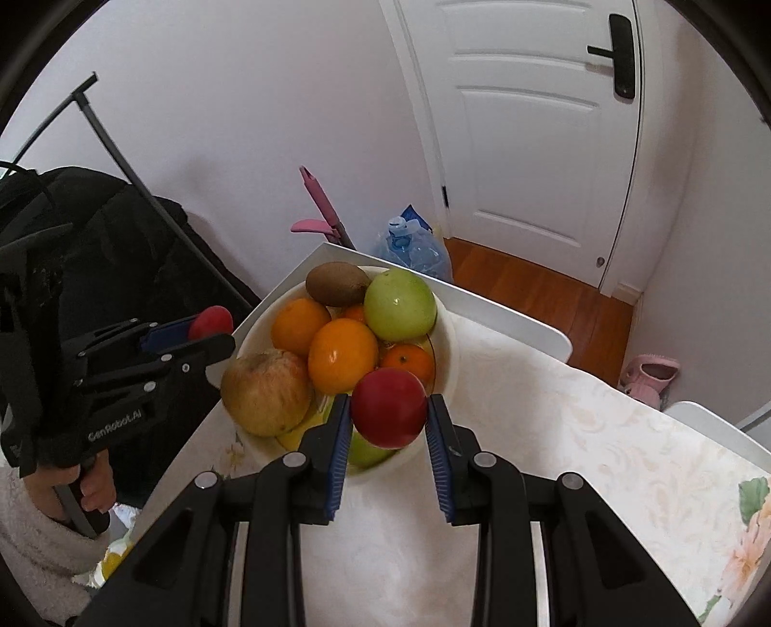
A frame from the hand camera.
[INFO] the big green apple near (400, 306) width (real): 52 mm.
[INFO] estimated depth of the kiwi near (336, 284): 236 mm.
